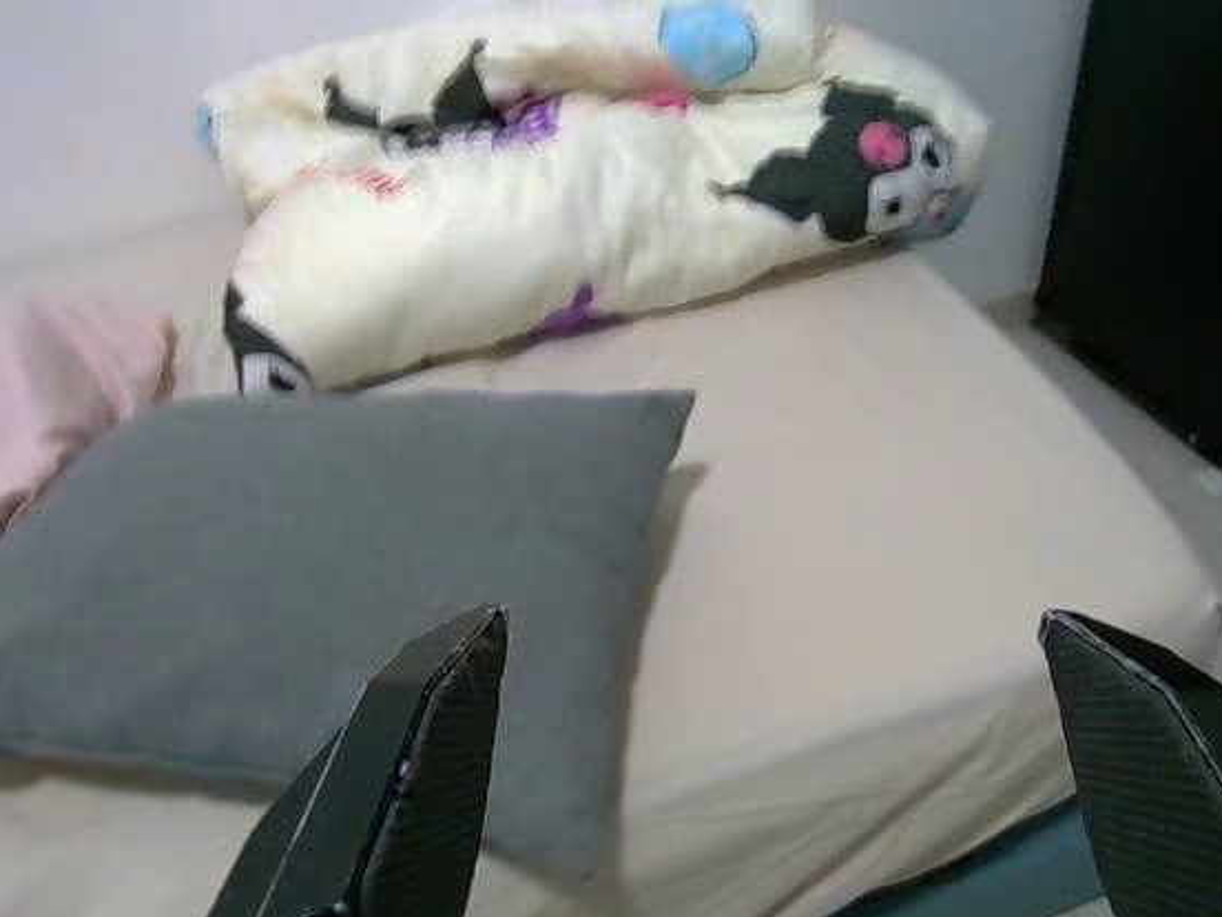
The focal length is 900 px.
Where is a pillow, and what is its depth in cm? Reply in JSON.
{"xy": [330, 577], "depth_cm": 44.0}
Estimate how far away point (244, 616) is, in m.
0.433
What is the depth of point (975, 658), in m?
0.522
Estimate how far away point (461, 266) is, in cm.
69.6
